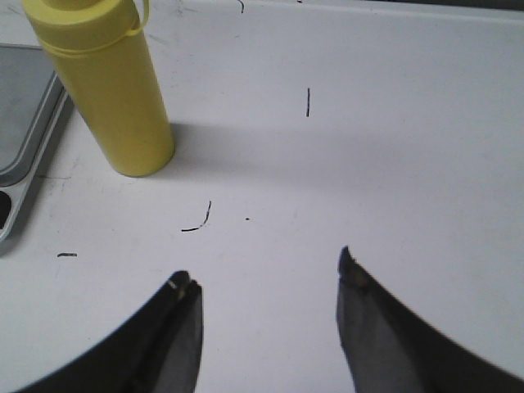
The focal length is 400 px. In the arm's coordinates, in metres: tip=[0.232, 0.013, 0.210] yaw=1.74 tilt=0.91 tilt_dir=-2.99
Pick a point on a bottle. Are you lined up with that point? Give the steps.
Bottle: pixel (92, 38)
Going straight down, the gripper lands at: (265, 380)
Gap right in the image: about -0.098 m
Gap up in the image: about 0.165 m
Image right, in the arm's axes = (cos(yaw), sin(yaw)) = (cos(1.74), sin(1.74)) = (-0.168, 0.986)
Image up, in the arm's axes = (-sin(yaw), cos(yaw)) = (-0.986, -0.168)
Move = gap right * image right + gap up * image up = -0.098 * (-0.168, 0.986) + 0.165 * (-0.986, -0.168) = (-0.146, -0.124) m
Goal = tip + move = (0.232, 0.013) + (-0.146, -0.124) = (0.086, -0.111) m
Distance to move = sqrt((-0.146)^2 + (-0.124)^2) = 0.192 m
Lined up (within 0.02 m)? 0.192 >= 0.02, so no
